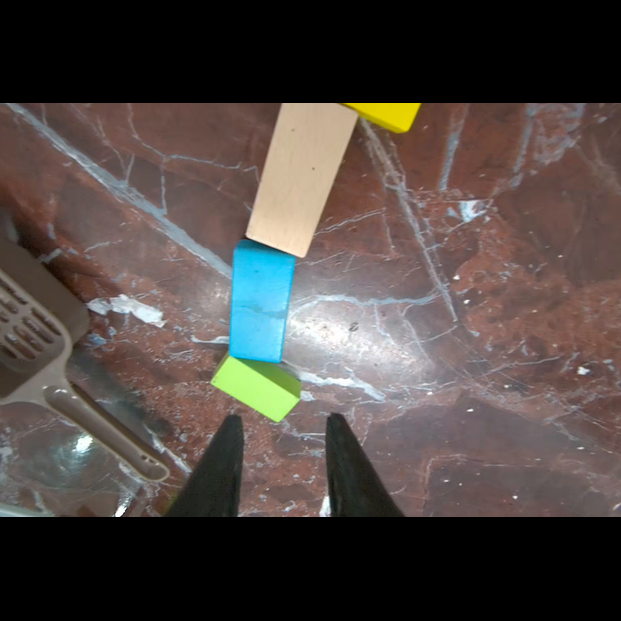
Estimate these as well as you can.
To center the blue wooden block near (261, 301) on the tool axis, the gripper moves 1.2cm to the left and 1.6cm up.
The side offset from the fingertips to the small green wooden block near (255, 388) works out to 1.7cm to the left.
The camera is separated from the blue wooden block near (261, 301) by 13.5cm.
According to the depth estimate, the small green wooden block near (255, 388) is 16.0cm from the camera.
